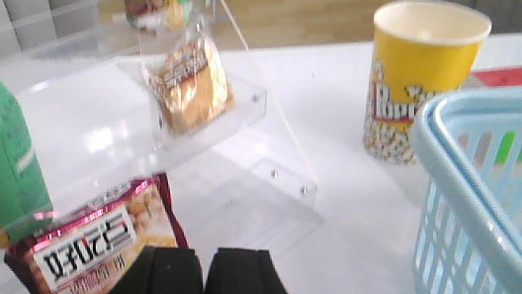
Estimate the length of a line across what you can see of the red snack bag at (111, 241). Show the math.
Physical size ≈ 13.2 cm
Edges: (30, 292), (170, 206)
Apparent size = √((170 - 30)² + (292 - 206)²) = 164 px
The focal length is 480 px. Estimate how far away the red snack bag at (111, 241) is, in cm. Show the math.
Depth = focal length × physical size / apparent size = 480 × 13.2 / 164 = 38.6 cm
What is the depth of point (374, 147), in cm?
62.3
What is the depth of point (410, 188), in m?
0.58
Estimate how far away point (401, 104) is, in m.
0.56
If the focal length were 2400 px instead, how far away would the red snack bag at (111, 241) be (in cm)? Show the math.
Depth = focal length × physical size / apparent size = 2400 × 13.2 / 164 = 193.2 cm
